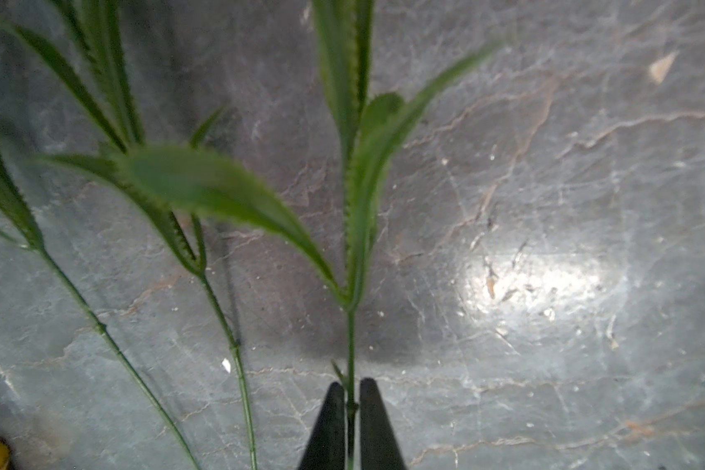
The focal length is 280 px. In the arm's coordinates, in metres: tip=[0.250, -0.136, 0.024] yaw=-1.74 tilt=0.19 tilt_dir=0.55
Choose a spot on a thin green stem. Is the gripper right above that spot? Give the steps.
Thin green stem: at (351, 344)
Spot straight below the gripper: (355, 367)
Error right in the picture ≈ -0.002 m
Error up in the picture ≈ 0.009 m
Picture right, in the arm's axes = (cos(yaw), sin(yaw)) = (cos(-1.74), sin(-1.74)) = (-0.168, -0.986)
Picture up, in the arm's axes = (-sin(yaw), cos(yaw)) = (0.986, -0.168)
Move = error right × picture right + error up × picture up = -0.002 × (-0.168, -0.986) + 0.009 × (0.986, -0.168) = (0.009, 0.000) m
Goal = tip + move = (0.250, -0.136) + (0.009, 0.000) = (0.259, -0.136) m
Length of the move = √(0.009² + 0.000²) = 0.009 m
Lined up (within 0.02 m)? 0.009 < 0.02, so yes
